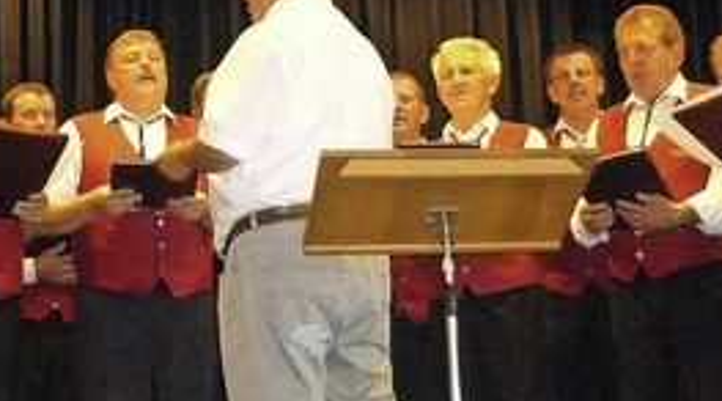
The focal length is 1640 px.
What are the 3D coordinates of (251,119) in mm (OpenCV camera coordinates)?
(-255, -188, 3805)

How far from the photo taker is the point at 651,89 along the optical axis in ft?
18.2

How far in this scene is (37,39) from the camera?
306 inches

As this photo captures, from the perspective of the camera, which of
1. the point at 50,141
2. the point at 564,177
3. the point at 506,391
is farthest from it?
the point at 506,391

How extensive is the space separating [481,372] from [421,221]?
1932 millimetres

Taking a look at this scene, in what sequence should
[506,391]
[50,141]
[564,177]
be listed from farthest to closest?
[506,391] → [50,141] → [564,177]

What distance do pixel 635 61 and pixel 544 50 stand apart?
10.5 feet

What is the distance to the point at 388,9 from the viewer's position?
28.0ft

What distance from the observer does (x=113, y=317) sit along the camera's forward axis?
489cm

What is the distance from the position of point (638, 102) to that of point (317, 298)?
219 centimetres

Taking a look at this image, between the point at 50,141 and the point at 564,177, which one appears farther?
the point at 50,141

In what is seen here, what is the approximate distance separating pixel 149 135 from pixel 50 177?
556mm

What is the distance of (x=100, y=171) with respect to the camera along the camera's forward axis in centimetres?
524

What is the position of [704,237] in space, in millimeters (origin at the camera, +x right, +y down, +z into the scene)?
(1081, 117, 5344)

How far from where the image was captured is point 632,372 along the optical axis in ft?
17.6

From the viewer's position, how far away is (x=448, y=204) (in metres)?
3.68

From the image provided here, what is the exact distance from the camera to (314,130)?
3844 millimetres

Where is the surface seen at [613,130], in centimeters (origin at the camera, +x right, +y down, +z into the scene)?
(84, -24, 563)

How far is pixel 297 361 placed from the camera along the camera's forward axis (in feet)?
12.2

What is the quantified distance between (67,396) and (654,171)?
214 cm

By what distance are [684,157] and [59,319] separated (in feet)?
7.07
